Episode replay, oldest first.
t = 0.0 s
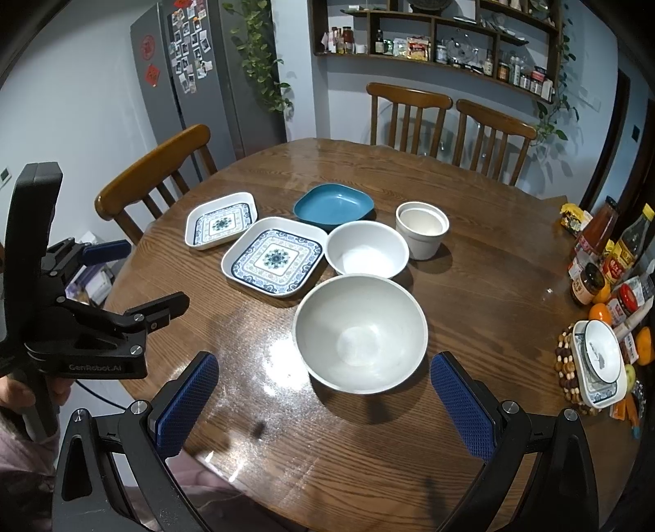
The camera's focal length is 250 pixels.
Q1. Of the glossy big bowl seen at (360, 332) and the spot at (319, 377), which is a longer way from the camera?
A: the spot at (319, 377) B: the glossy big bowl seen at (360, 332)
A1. B: the glossy big bowl seen at (360, 332)

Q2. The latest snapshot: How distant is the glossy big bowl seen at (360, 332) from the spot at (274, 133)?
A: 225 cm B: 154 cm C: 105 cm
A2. B: 154 cm

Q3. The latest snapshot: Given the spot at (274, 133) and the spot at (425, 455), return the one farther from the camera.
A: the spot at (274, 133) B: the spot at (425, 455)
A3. A: the spot at (274, 133)

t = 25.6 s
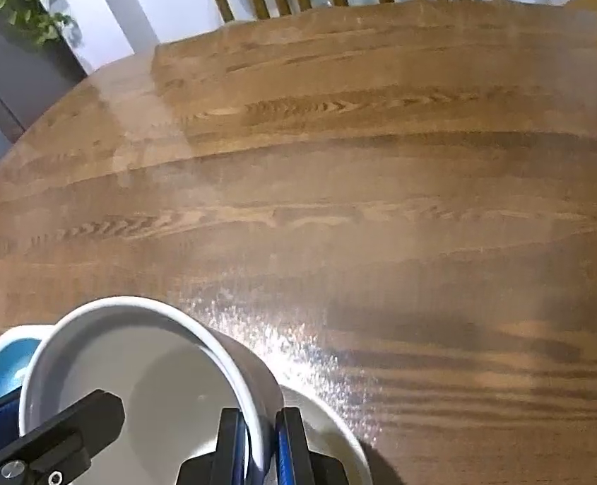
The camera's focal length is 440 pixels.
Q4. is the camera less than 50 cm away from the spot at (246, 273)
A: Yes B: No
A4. A: Yes

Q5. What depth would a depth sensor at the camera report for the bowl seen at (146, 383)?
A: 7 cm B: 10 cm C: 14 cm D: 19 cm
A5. C: 14 cm

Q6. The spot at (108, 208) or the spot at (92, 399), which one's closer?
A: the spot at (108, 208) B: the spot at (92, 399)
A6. B: the spot at (92, 399)

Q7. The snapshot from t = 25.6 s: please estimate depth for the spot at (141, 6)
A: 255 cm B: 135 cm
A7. B: 135 cm

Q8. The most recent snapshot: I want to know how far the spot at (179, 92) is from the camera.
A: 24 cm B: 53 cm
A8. B: 53 cm

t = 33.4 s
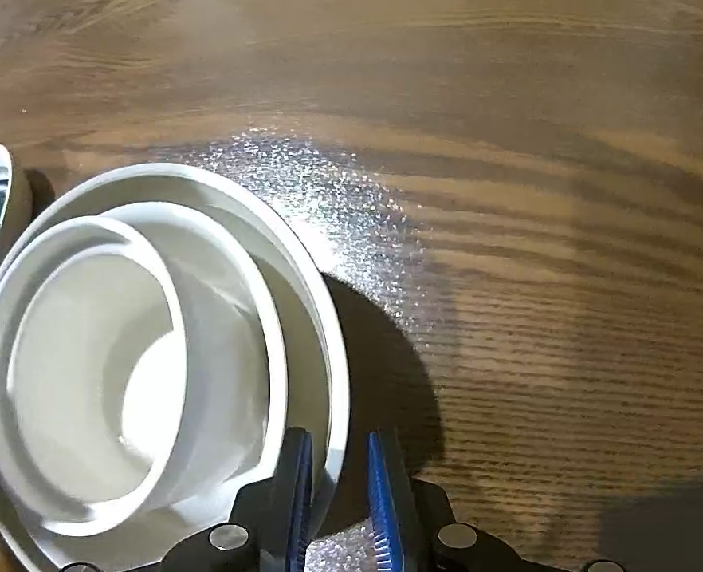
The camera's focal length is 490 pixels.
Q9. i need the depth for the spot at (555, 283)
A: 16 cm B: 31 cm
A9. A: 16 cm

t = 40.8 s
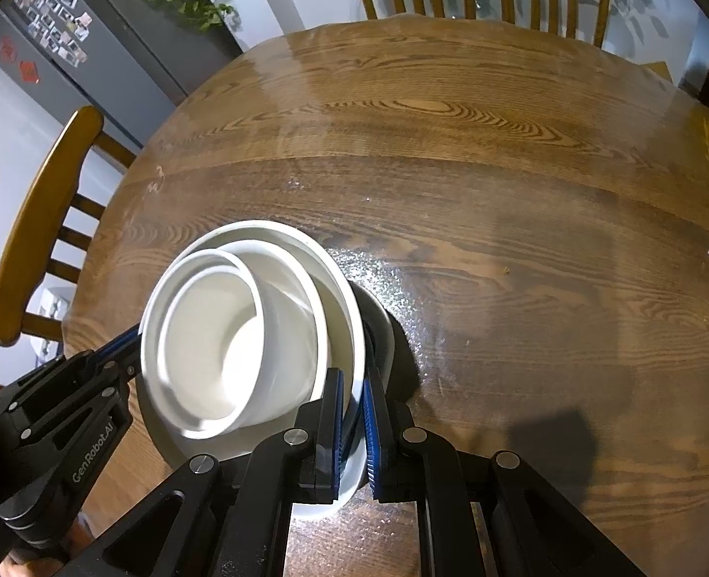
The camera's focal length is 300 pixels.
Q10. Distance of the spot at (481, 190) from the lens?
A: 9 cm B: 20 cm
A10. B: 20 cm

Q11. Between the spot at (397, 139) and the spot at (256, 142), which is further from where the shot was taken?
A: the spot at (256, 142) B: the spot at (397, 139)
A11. A: the spot at (256, 142)

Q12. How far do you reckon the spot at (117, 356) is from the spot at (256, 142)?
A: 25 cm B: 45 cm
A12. A: 25 cm

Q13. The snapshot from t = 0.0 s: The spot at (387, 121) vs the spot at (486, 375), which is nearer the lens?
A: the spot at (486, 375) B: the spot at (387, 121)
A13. A: the spot at (486, 375)

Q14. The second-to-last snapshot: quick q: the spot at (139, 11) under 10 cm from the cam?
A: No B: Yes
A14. A: No

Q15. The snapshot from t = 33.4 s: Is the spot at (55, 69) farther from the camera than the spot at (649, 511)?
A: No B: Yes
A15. B: Yes

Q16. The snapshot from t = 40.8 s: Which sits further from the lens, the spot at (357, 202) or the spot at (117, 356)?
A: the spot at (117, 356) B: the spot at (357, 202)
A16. B: the spot at (357, 202)

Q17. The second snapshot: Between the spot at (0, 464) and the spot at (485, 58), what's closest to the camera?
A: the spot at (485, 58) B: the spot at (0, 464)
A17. B: the spot at (0, 464)

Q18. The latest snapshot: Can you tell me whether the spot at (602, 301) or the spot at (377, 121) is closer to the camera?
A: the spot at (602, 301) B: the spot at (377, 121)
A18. A: the spot at (602, 301)

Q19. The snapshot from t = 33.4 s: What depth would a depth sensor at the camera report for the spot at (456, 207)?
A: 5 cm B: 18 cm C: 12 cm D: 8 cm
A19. B: 18 cm

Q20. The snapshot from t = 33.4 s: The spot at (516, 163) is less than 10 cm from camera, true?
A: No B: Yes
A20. A: No

